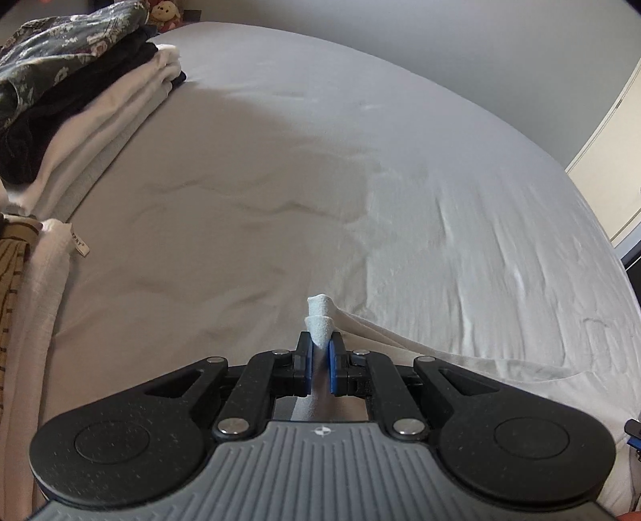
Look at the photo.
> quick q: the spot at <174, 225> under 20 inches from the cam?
Yes.
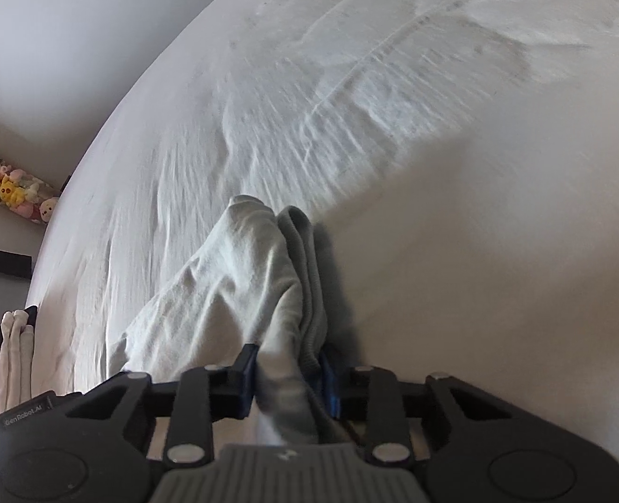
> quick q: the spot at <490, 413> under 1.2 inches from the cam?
No.
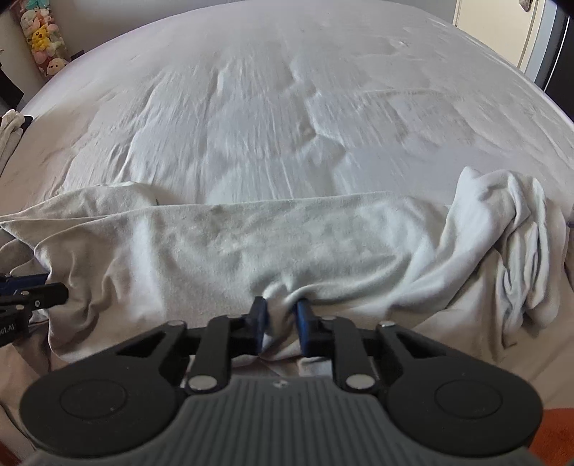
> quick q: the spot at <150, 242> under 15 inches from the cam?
Yes.
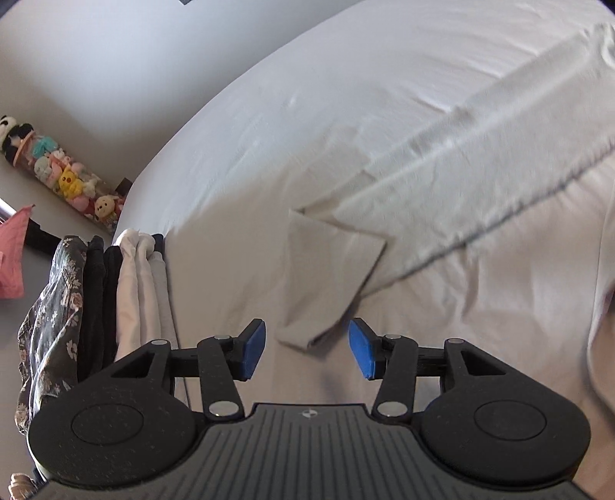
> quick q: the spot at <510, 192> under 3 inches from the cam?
No.
